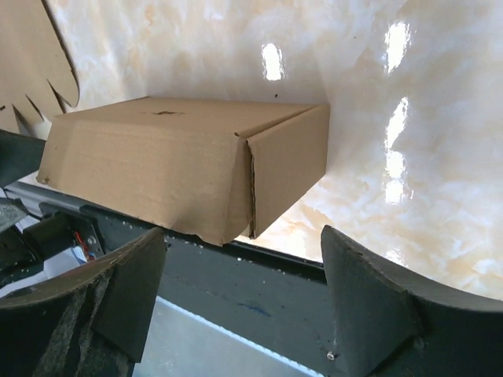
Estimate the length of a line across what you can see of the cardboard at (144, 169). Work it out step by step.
Actual span ≈ 20.5 cm
Endpoints: (41, 165), (321, 177)
Span in pixels = √((321 − 41)² + (177 − 165)²) = 280 px
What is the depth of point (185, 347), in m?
0.472
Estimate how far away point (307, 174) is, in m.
0.190
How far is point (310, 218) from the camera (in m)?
0.244
